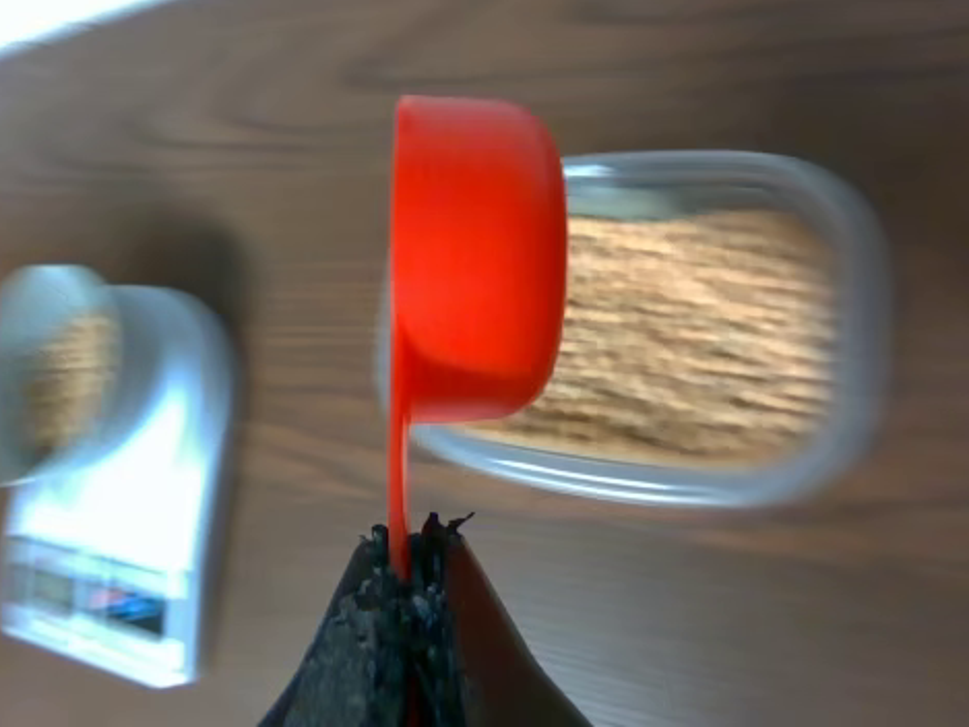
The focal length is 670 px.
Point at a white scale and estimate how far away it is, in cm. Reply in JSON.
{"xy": [112, 523], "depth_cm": 39.0}
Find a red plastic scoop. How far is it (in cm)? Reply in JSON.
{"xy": [478, 242], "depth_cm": 10.6}
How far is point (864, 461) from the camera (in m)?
0.248
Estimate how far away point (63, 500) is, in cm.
41.1
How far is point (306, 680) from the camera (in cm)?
6.3
